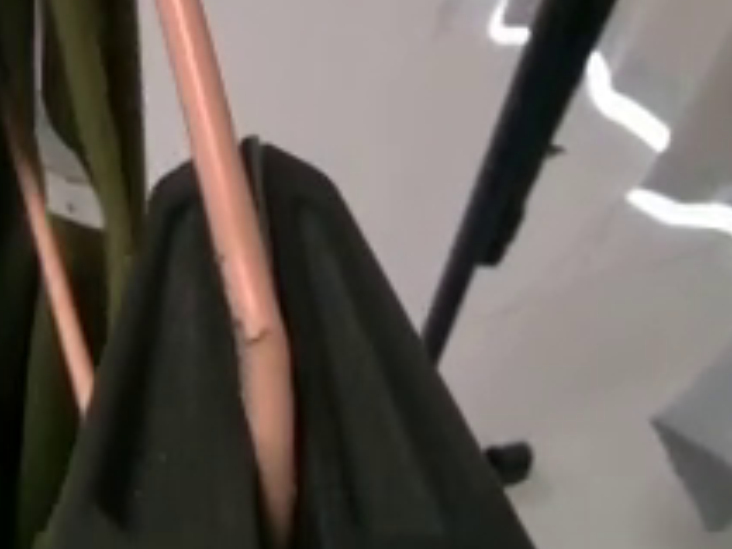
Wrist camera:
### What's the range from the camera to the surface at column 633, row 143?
1.7m

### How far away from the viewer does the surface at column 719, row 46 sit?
1.5m

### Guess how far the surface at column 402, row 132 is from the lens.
1.7m

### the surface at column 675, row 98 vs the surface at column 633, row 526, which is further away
the surface at column 675, row 98

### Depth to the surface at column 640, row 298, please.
1.6m

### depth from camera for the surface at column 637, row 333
1.5m

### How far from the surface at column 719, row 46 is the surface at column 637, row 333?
0.4m

